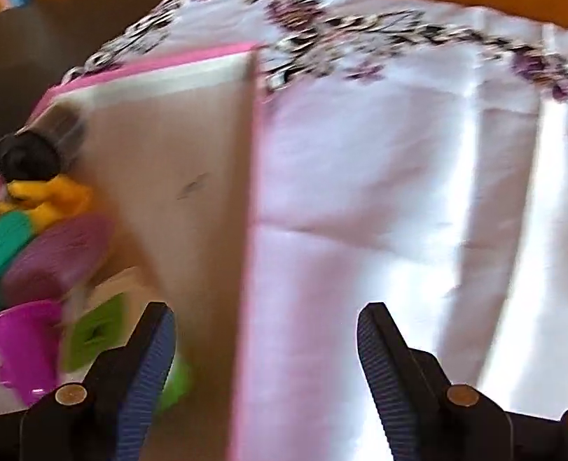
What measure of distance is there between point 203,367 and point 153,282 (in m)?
0.057

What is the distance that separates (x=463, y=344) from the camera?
0.182 metres

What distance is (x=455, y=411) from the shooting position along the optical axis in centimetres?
7.3

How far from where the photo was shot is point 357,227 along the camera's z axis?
226 millimetres

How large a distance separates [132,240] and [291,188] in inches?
3.85

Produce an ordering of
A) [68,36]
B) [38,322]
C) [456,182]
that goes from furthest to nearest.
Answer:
1. [68,36]
2. [456,182]
3. [38,322]

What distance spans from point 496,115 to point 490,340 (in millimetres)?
159

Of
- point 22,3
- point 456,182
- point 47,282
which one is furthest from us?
point 22,3

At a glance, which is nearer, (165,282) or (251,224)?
(251,224)

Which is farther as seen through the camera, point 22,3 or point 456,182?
point 22,3

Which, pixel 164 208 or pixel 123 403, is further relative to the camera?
pixel 164 208

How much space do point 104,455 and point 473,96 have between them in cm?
30.0

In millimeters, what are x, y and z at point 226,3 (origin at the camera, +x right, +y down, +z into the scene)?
(-60, -242, 411)

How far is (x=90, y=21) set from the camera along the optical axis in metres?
0.478

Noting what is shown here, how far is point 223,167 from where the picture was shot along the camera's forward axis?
0.854ft

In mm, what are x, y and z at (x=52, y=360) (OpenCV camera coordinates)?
(-106, 62, 173)

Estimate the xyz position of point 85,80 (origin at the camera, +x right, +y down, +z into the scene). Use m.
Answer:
(-0.164, -0.123, 0.313)

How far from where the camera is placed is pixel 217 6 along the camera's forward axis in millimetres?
408

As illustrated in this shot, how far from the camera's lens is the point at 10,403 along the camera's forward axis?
0.186m

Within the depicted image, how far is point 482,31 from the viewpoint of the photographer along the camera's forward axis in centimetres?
32.1

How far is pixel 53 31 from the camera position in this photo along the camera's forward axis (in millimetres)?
494

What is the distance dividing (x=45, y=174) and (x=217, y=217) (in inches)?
4.71

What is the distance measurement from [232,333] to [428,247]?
0.107 meters
